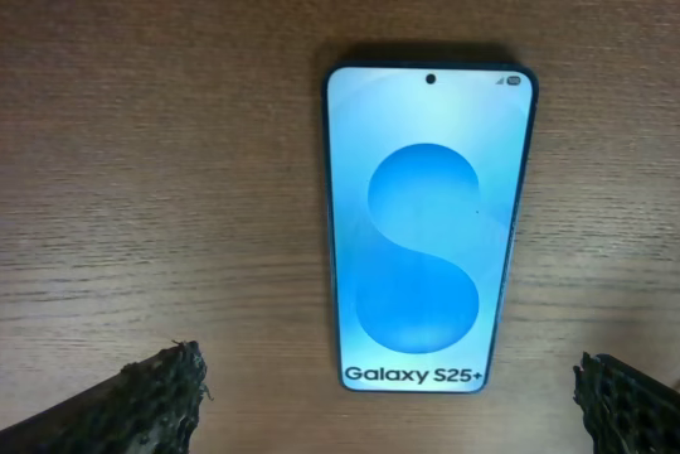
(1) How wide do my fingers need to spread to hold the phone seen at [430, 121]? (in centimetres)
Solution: 7.4 cm
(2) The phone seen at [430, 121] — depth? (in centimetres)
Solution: 14.7 cm
